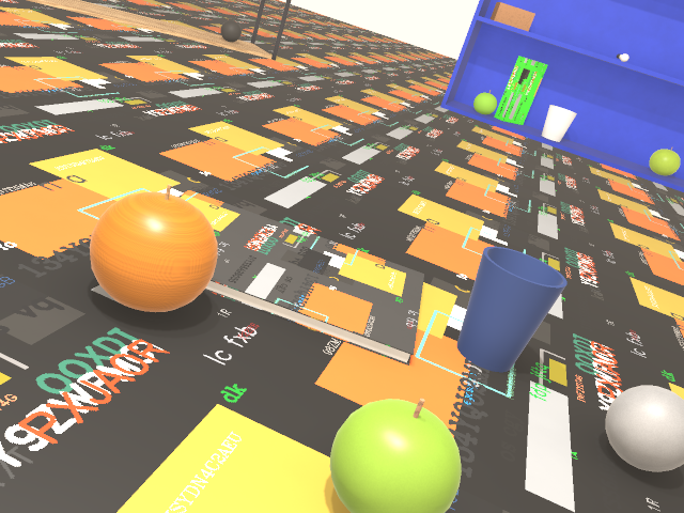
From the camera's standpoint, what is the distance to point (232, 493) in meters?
0.32

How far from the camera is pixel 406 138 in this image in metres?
1.33

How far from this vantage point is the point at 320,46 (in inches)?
100.16

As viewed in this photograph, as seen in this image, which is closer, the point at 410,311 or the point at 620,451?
the point at 620,451

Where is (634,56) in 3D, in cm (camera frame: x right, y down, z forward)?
(83.8, -57.5, 194.4)

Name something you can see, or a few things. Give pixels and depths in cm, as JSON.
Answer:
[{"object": "book", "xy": [313, 280], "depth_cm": 55.2}, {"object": "cup", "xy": [507, 307], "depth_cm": 50.0}, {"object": "ball", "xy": [652, 429], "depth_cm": 43.4}]

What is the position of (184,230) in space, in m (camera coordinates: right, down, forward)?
(-0.100, -0.017, 0.416)

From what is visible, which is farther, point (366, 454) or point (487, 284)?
point (487, 284)

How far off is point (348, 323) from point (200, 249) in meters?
0.14

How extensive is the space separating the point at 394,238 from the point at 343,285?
199 mm

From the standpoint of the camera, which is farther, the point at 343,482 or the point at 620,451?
the point at 620,451

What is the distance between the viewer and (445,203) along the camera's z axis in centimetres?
95.5

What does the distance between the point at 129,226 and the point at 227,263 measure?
13.2 centimetres

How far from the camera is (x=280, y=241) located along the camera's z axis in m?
0.61

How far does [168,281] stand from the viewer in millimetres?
412

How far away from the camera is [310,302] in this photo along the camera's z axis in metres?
0.51

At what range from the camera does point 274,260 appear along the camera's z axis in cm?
56.4

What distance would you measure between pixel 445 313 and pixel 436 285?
0.195 ft
